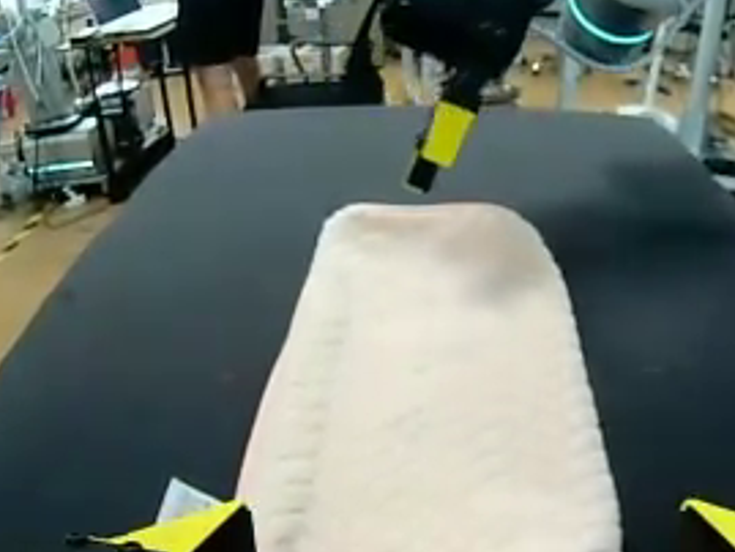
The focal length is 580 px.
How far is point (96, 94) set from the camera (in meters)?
2.188

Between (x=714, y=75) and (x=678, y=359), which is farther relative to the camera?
(x=714, y=75)

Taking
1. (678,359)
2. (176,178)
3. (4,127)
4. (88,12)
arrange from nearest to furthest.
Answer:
(678,359) → (176,178) → (88,12) → (4,127)

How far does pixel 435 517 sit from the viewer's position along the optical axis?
239mm

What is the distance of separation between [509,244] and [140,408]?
276mm

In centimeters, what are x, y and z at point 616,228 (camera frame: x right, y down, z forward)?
(22.9, -4.6, 50.2)

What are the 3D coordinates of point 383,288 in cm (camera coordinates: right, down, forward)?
(1.1, 0.8, 38.4)

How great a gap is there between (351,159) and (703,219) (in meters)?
0.388

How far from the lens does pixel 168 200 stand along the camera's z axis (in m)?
0.592

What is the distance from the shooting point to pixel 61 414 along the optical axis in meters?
0.342

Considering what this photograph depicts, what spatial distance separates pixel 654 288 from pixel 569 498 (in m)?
0.249

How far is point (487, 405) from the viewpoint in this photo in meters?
0.295

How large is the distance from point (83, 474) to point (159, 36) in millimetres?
1910

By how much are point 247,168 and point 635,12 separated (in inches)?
17.33

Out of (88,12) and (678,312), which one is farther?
(88,12)

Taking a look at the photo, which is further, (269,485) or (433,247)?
(433,247)

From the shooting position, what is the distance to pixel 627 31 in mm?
477

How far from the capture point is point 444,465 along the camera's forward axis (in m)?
0.265

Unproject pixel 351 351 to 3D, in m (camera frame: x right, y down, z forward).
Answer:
(-0.010, 0.044, 0.339)

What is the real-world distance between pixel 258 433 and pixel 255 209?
30.5 cm

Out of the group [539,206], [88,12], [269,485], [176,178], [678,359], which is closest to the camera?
[269,485]

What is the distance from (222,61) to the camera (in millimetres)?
1795

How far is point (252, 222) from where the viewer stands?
537 millimetres
